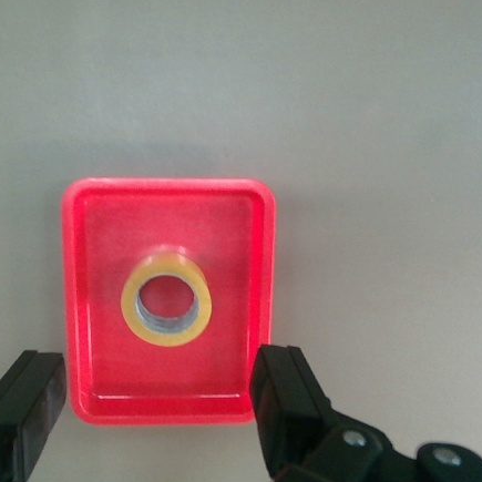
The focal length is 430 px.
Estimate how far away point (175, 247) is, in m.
0.57
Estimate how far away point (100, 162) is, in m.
0.55
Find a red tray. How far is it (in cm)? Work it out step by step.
Position in the image: (206, 225)
Edges: (168, 180), (168, 423)
Apparent size = 423 - 180 = 243 px
True size ≈ 32.9 cm
Depth = focal length × true size / apparent size = 430 × 32.9 / 243 = 58.2 cm
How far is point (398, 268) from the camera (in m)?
0.58
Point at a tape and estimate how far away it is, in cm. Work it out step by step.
Position in the image: (155, 329)
Edges: (166, 253), (166, 346)
Apparent size = 346 - 253 = 93 px
True size ≈ 11.7 cm
Depth = focal length × true size / apparent size = 430 × 11.7 / 93 = 54.1 cm
